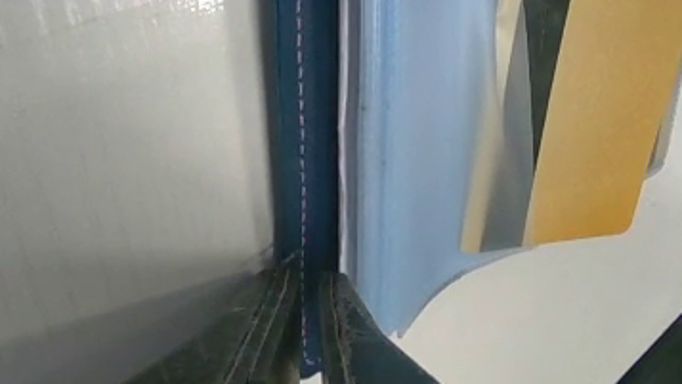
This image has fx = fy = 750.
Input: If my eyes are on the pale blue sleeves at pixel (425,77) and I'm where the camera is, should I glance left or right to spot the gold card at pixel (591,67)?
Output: right
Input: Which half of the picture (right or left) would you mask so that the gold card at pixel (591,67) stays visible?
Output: left
